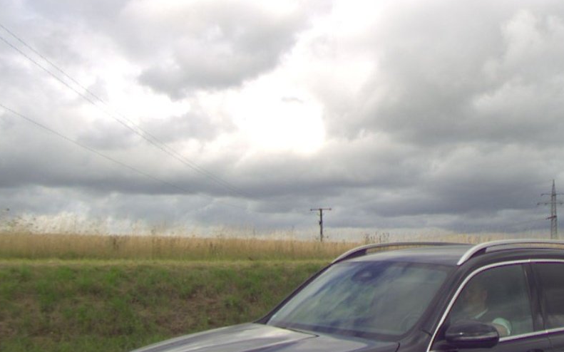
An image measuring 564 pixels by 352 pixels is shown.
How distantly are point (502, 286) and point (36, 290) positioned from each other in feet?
27.8

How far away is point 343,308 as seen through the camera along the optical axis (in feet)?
16.9

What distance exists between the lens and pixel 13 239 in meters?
13.9

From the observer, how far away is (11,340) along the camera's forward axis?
9773mm

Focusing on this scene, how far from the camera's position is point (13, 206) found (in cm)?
1680

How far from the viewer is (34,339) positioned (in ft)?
32.7

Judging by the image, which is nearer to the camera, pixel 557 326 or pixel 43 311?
pixel 557 326

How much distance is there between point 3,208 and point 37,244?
2.68 metres

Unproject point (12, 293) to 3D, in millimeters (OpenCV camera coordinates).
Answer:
(-3889, 1670, 10560)

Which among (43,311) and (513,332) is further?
(43,311)

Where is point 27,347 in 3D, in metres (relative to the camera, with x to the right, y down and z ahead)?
(-3.44, 2.26, 9.79)

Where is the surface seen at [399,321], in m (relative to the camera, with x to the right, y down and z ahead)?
(0.94, 1.11, 5.47)

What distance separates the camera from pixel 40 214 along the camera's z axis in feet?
50.6

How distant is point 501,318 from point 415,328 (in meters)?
1.73

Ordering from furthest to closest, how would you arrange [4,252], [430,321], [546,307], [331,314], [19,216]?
[19,216], [4,252], [430,321], [331,314], [546,307]

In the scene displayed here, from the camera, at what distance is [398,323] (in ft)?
18.1

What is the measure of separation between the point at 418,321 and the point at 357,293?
2.42 ft

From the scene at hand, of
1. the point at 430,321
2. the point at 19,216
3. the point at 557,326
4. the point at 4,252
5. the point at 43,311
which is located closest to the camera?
the point at 557,326

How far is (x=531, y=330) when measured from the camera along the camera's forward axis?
388 centimetres

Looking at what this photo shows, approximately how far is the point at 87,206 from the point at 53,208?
730mm

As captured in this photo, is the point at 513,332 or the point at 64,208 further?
the point at 64,208

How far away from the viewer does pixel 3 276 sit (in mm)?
10861

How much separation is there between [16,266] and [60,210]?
14.9 ft
